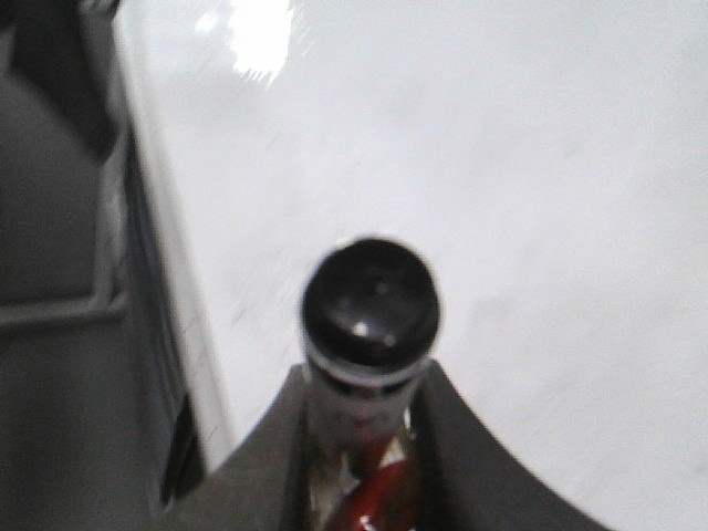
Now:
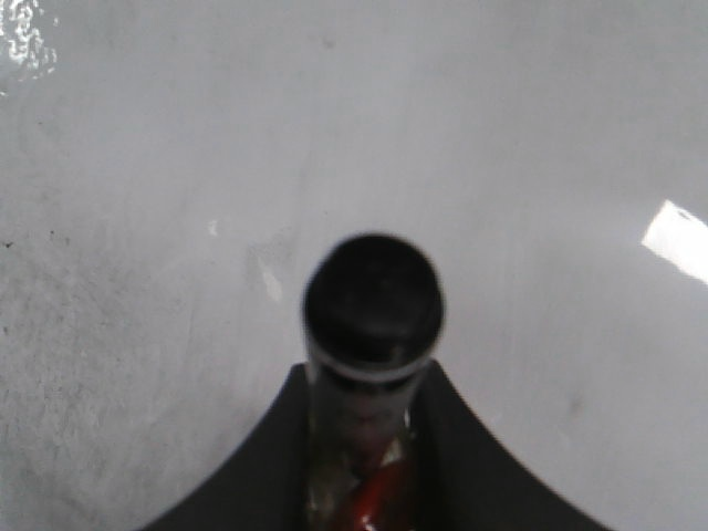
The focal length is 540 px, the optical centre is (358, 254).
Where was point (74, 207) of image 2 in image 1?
hidden
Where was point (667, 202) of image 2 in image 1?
out of view
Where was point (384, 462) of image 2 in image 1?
moved
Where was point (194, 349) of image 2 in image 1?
hidden
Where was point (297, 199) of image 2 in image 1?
[520, 275]
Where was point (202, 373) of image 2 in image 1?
hidden
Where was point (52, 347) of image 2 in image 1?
hidden
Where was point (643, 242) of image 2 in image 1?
out of view
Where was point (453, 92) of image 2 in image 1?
[663, 212]
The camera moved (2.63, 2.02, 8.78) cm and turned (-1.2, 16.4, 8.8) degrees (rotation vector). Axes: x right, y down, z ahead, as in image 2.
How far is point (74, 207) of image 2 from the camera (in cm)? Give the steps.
Match in image 1: hidden, so can't triangulate
Depth by eye ~ 24.6 cm
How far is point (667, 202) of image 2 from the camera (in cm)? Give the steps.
Match in image 1: out of view, so can't triangulate
Depth by eye ~ 17.8 cm
